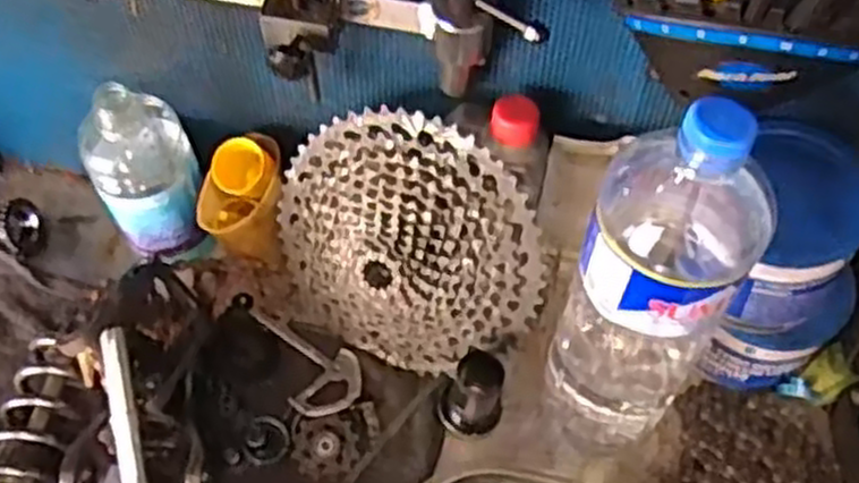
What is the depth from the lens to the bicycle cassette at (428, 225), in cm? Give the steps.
Edges: (279, 233), (541, 233)
Real size across the line of sight ≈ 17.9 cm
Size in pixels = 541 - 279 = 262 px
Focal length ≈ 890 px
Depth = focal length × real size / size in pixels = 890 × 17.9 / 262 = 60.8 cm
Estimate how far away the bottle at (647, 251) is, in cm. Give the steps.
Edges: (746, 108), (554, 432)
Real size across the line of sight ≈ 22.5 cm
Size in pixels = √((746 - 554)² + (432 - 108)²) = 377 px
Depth = focal length × real size / size in pixels = 890 × 22.5 / 377 = 53.1 cm
